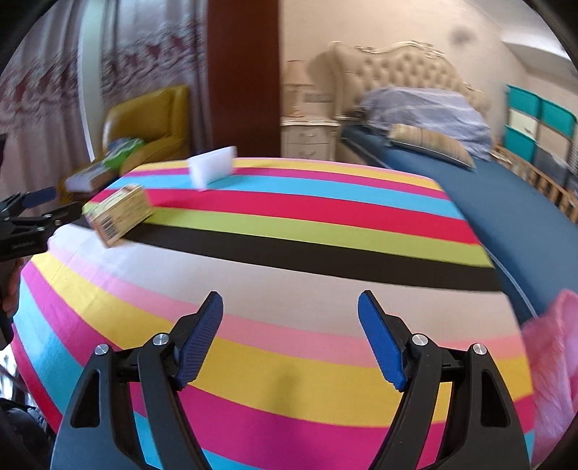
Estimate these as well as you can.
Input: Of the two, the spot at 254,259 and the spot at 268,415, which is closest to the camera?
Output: The spot at 268,415
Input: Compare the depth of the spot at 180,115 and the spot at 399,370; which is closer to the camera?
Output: The spot at 399,370
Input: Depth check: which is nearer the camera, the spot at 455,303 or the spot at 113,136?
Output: The spot at 455,303
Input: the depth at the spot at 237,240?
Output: 24.2 centimeters
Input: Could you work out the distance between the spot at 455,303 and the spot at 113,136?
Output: 203.2 centimeters
